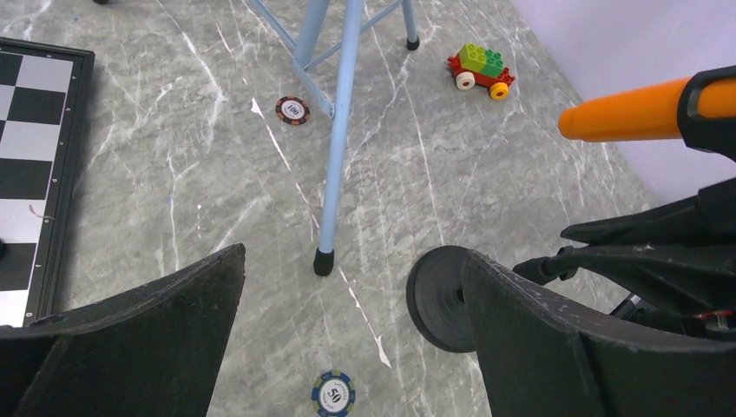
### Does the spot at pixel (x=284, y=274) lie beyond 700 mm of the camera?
No

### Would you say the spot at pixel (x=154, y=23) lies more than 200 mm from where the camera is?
Yes

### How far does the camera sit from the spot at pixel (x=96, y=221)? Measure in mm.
Approx. 318 mm

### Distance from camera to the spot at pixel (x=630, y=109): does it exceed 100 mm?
Yes

